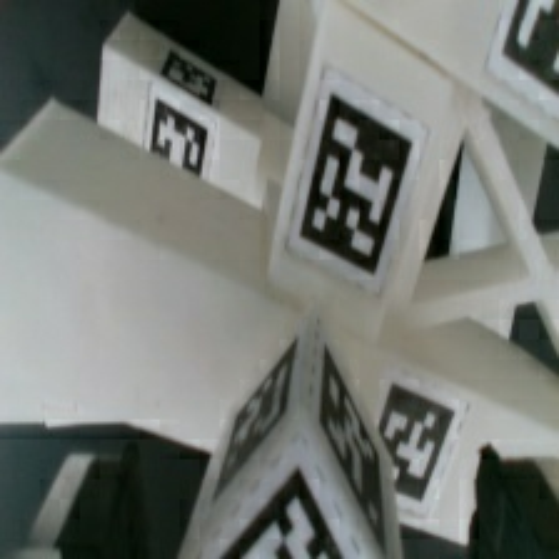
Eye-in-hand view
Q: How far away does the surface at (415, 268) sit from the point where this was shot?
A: The estimated depth of the surface at (415, 268) from the camera is 0.102 m.
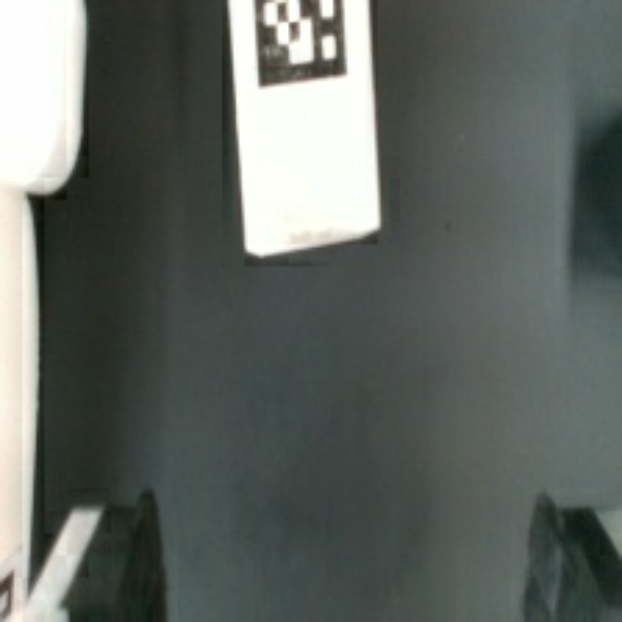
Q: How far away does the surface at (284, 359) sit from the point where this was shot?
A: The estimated depth of the surface at (284, 359) from the camera is 0.128 m.
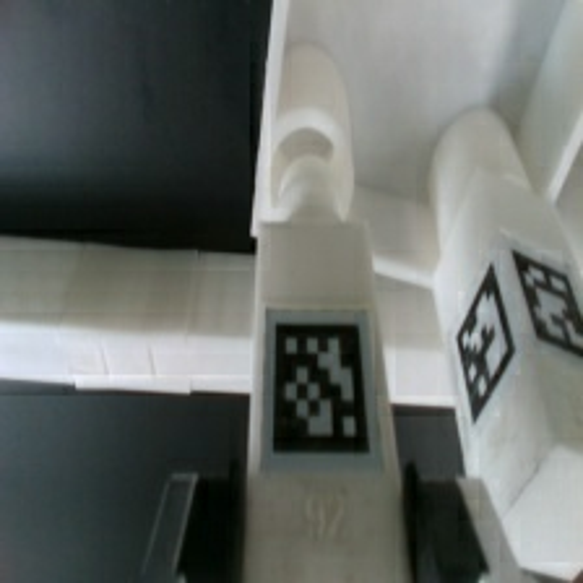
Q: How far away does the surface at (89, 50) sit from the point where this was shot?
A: The estimated depth of the surface at (89, 50) from the camera is 0.155 m.
